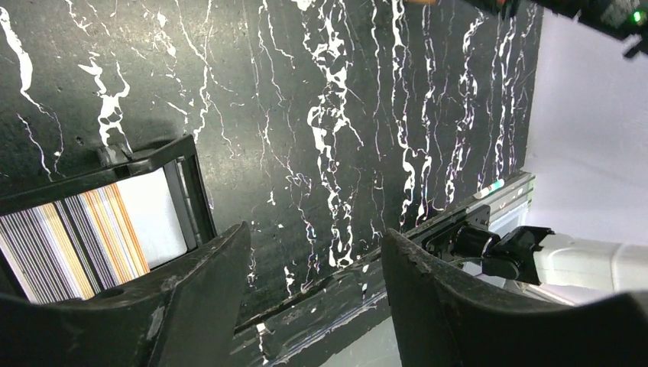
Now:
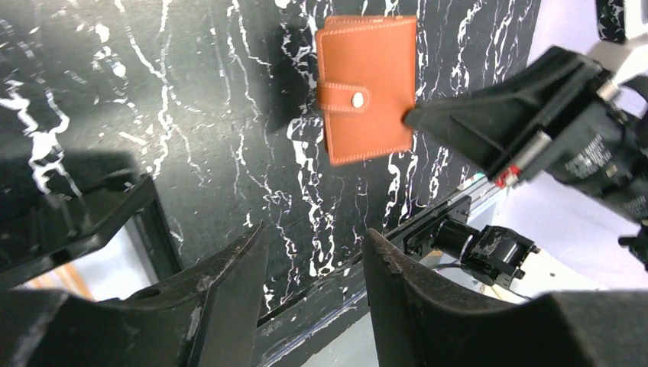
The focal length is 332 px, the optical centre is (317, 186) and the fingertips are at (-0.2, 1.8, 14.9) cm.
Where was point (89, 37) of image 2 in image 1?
[152, 23]
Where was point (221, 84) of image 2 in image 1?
[251, 70]
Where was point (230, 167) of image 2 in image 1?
[257, 144]
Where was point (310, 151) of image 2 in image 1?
[328, 138]
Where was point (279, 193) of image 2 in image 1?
[300, 175]
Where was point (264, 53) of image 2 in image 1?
[287, 47]
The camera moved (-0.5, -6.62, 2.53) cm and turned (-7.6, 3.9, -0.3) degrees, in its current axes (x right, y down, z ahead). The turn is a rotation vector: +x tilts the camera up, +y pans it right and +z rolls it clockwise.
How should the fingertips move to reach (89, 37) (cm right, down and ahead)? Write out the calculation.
Same point in image 1: (152, 23)
Lens distortion: small
With the camera's turn undone = (152, 23) rotated by (7.6, -3.9, 0.3) degrees = (109, -45)
Disparity in y = -45 − 37 = -82 px
Pixels from centre = -45 − 186 = -231 px
Depth = (focal length × move down − pixels from centre × move ahead) ÷ disparity = (332 × (-6.62) − (-231) × 2.53) ÷ (-82) = (-2197.84 − (-584.43)) ÷ (-82) = -1613.41 ÷ (-82) = 19.7 cm
Right of the camera ≈ -13.8 cm
Down from the camera ≈ -9.0 cm
Offset = (right, down, depth) − fingertips = (-13.8, -9.0, 19.7) − (-0.2, 1.8, 14.9) = (-13.6, -10.8, 4.8) cm
Would the fingertips close on that exact spot? no
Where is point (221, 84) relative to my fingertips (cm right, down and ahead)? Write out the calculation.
Same point in image 1: (251, 70)
Lens distortion: small
With the camera's turn undone = (251, 70) rotated by (7.6, -3.9, 0.3) degrees = (223, 15)
Disparity in y = 15 − 84 = -69 px
Pixels from centre = 15 − 186 = -171 px
Depth = (focal length × move down − pixels from centre × move ahead) ÷ disparity = (332 × (-6.62) − (-171) × 2.53) ÷ (-69) = (-2197.84 − (-432.63)) ÷ (-69) = -1765.21 ÷ (-69) = 25.6 cm
Right of the camera = (x − centre x) × depth ÷ focal length = (221 − 317) × 25.6 ÷ 332 = -7.4 cm
Down from the camera = (y − centre y) × depth ÷ focal length = (84 − 186) × 25.6 ÷ 332 = -7.9 cm
Offset = (right, down, depth) − fingertips = (-7.4, -7.9, 25.6) − (-0.2, 1.8, 14.9) = (-7.2, -9.7, 10.7) cm
Would the fingertips close on that exact spot? no
